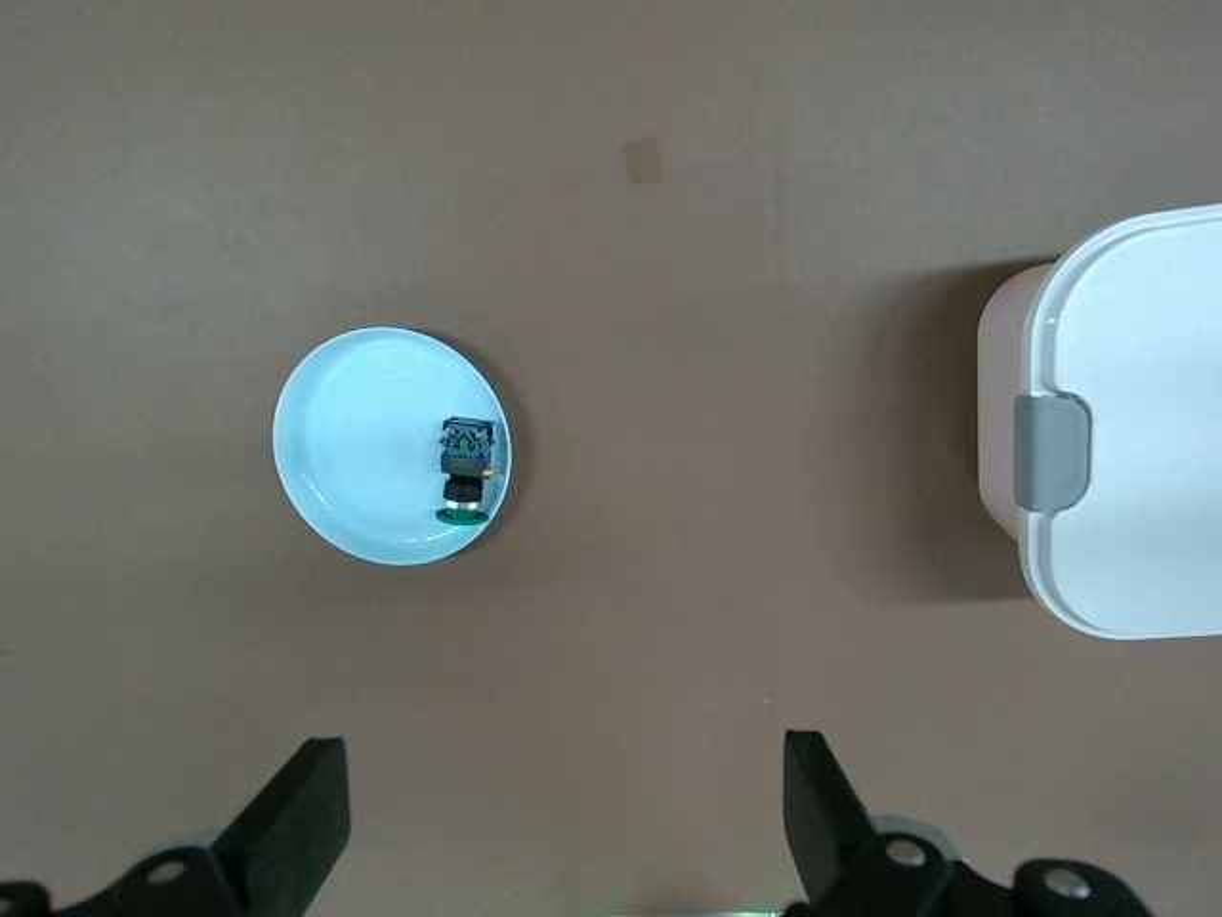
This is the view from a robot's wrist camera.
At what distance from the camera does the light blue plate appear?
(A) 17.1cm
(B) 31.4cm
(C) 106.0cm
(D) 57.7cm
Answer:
D
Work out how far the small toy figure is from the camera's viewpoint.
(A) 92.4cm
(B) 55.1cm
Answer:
B
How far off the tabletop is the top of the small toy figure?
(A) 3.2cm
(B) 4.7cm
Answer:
A
